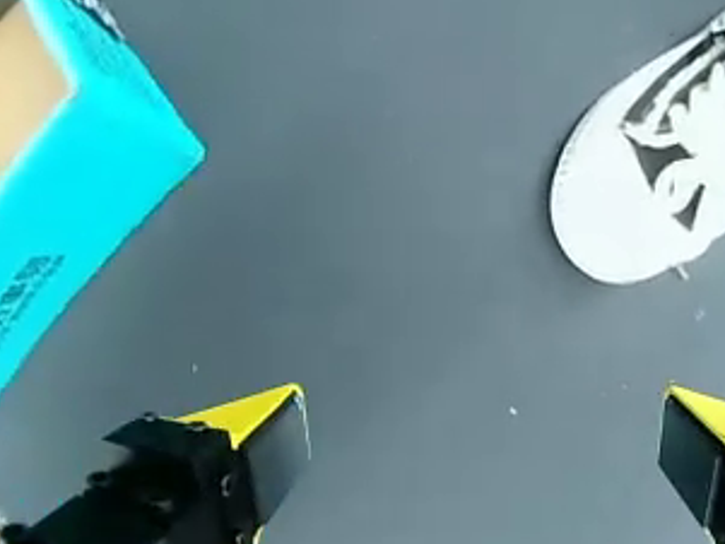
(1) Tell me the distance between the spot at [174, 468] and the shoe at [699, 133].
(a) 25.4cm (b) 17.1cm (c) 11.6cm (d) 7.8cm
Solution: a
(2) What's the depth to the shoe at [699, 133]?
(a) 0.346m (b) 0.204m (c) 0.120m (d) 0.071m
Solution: b
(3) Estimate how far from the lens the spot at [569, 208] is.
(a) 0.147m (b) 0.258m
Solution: b
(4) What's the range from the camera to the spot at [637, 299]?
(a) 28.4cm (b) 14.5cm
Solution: a
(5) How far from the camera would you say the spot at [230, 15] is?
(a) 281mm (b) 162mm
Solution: a
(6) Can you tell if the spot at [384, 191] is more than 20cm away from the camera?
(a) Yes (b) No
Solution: a
